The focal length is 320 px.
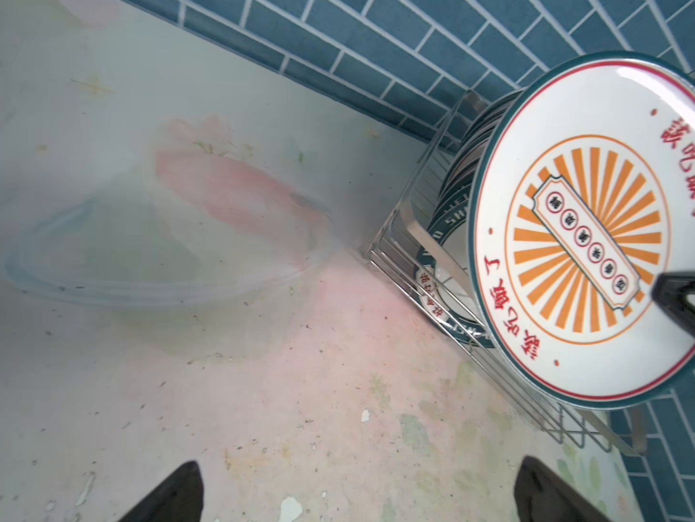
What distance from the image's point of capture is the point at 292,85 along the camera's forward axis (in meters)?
0.441

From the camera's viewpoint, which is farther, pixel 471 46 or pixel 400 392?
pixel 471 46

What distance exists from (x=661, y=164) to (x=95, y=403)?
367 millimetres

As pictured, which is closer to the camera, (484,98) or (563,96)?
(563,96)

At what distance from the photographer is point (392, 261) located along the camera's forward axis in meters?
0.409

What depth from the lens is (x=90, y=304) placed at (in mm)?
231

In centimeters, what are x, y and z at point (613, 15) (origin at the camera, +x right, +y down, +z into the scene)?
(37.5, -31.9, 46.7)

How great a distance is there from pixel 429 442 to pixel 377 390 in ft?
0.272

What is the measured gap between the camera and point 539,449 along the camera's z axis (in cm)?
42.3

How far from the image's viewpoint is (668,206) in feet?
0.582

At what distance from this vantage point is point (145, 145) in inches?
11.90

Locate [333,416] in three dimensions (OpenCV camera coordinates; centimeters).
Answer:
(-1.3, 13.6, 28.9)

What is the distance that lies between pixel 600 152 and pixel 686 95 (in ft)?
0.166

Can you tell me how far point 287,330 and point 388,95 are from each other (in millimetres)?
401

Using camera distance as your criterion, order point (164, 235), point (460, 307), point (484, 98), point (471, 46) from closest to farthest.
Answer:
point (164, 235), point (460, 307), point (471, 46), point (484, 98)

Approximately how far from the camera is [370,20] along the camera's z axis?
42.9 cm

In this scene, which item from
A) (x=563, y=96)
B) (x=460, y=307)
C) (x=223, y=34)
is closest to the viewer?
(x=563, y=96)

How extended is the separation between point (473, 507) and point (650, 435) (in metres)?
0.502

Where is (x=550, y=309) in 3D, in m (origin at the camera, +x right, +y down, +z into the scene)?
(0.113, 0.026, 0.172)

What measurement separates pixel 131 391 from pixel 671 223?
0.353m

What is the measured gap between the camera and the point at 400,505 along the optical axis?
11.34 inches

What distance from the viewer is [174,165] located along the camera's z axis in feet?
1.013
